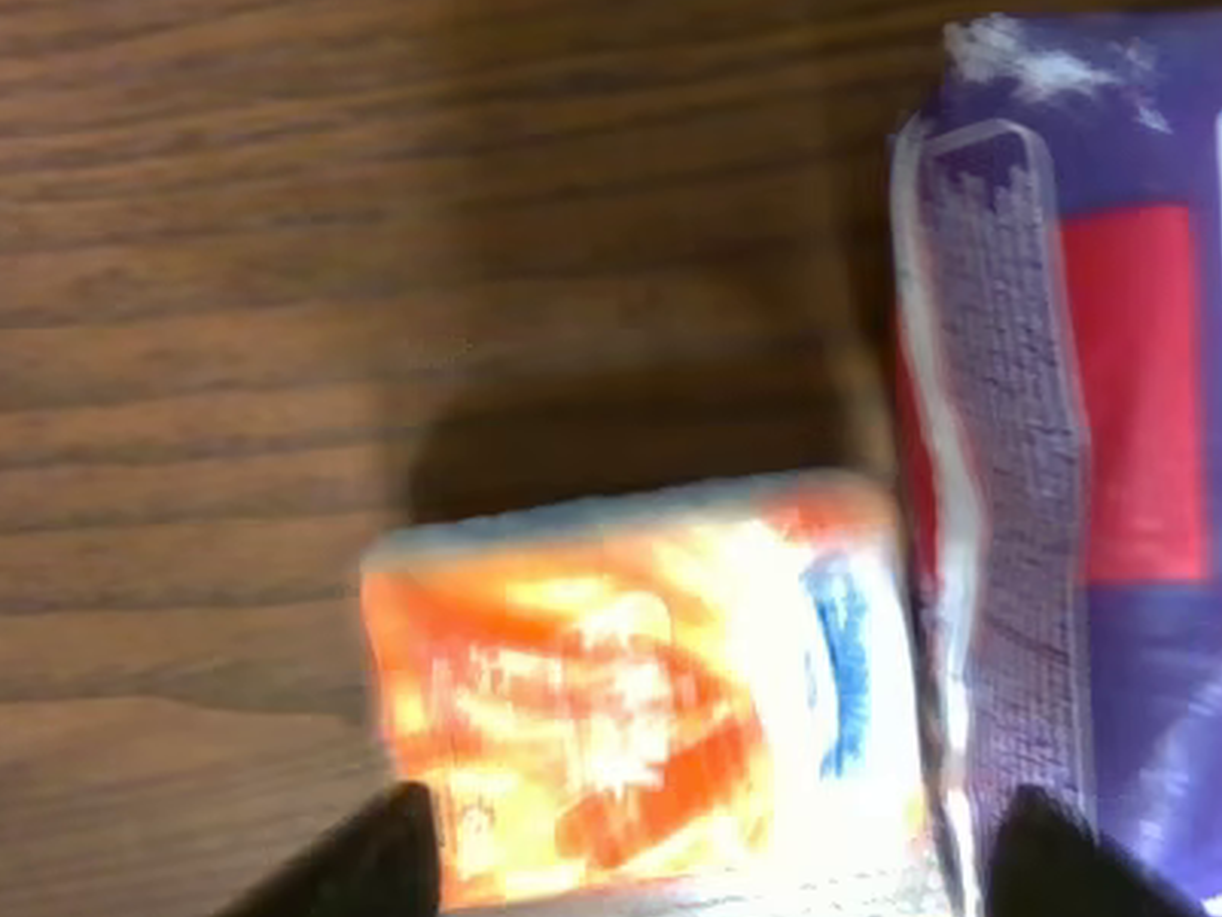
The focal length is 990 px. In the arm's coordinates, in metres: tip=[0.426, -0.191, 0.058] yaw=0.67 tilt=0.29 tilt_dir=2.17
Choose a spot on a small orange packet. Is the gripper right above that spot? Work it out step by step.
Small orange packet: pixel (644, 690)
Spot straight below the gripper: (694, 704)
Error right in the picture: about -0.007 m
Error up in the picture: about 0.001 m
Picture right, in the arm's axes = (cos(yaw), sin(yaw)) = (cos(0.67), sin(0.67)) = (0.784, 0.621)
Picture up, in the arm's axes = (-sin(yaw), cos(yaw)) = (-0.621, 0.784)
Move = error right * picture right + error up * picture up = -0.007 * (0.784, 0.621) + 0.001 * (-0.621, 0.784) = (-0.006, -0.004) m
Goal = tip + move = (0.426, -0.191) + (-0.006, -0.004) = (0.420, -0.195) m
Length of the move = sqrt((-0.006)^2 + (-0.004)^2) = 0.007 m
Lined up (within 0.02 m)? 0.007 < 0.02, so yes
